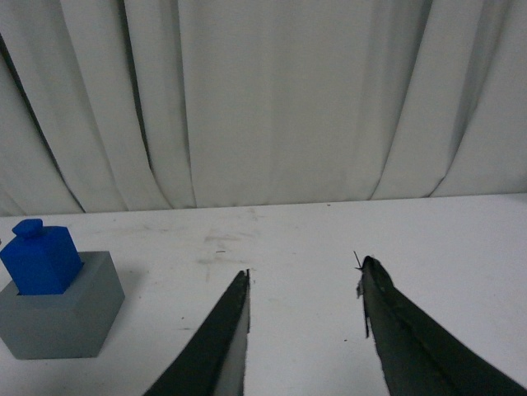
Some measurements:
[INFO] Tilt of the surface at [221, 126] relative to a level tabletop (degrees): 81 degrees
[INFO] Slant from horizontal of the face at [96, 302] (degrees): 89 degrees
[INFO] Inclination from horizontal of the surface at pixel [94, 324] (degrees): 90 degrees
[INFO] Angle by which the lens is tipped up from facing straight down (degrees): 60 degrees
